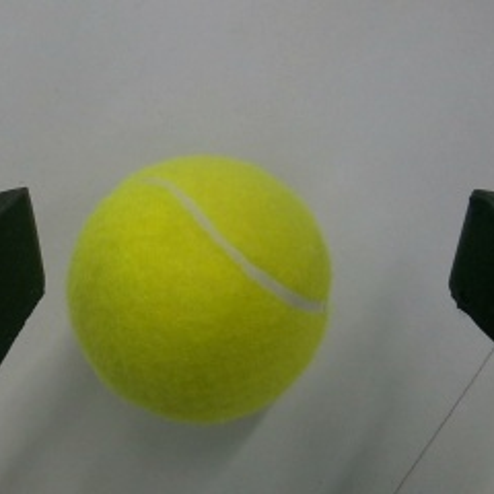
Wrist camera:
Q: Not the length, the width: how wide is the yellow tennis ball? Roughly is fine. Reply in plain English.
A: I'd estimate 0.06 meters.
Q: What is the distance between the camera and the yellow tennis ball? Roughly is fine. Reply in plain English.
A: Roughly 0.09 meters.
